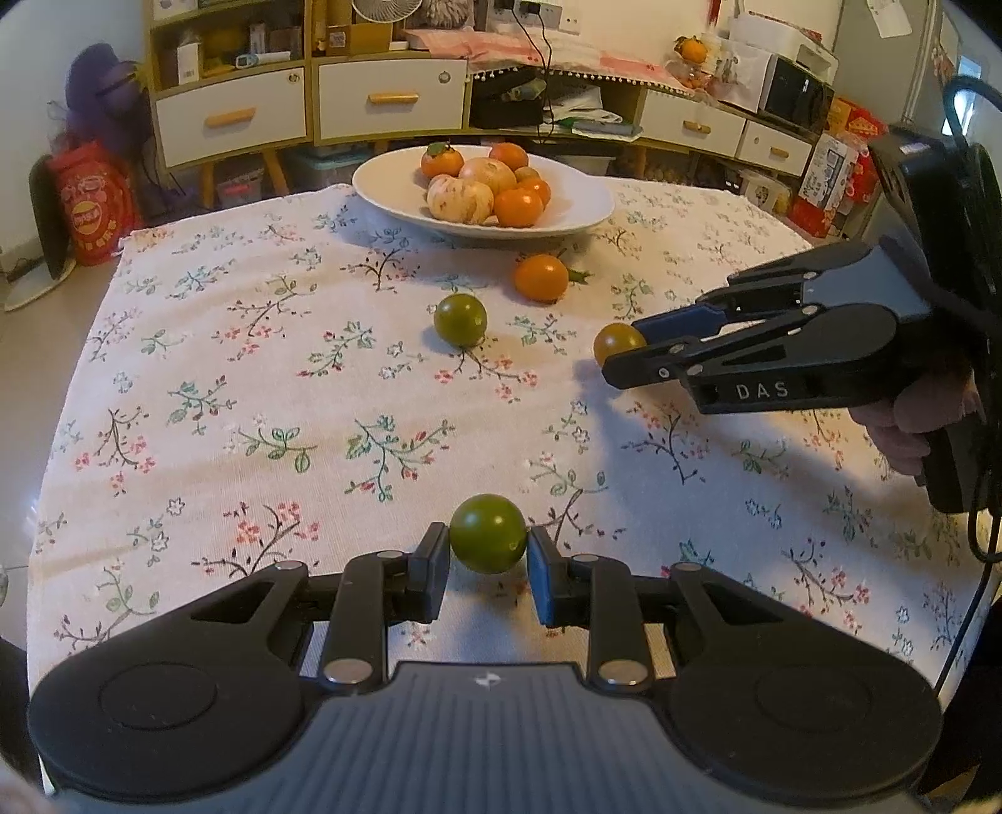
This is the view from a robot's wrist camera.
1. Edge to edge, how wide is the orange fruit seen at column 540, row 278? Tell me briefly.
For the orange fruit seen at column 540, row 278, the width is 3.6 cm.
